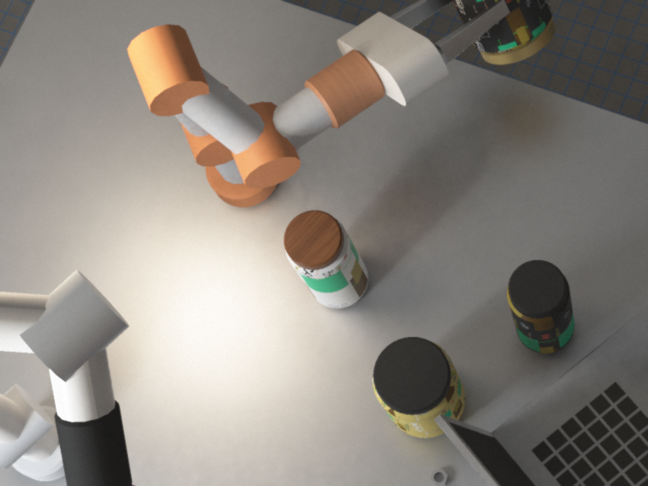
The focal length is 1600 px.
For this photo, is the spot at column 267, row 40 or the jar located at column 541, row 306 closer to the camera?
the jar located at column 541, row 306
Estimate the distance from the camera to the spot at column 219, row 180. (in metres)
1.75 m
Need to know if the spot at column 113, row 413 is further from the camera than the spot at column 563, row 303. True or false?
false
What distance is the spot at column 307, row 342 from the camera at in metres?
1.72 m
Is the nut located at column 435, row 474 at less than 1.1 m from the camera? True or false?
false
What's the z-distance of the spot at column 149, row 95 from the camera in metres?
1.49 m
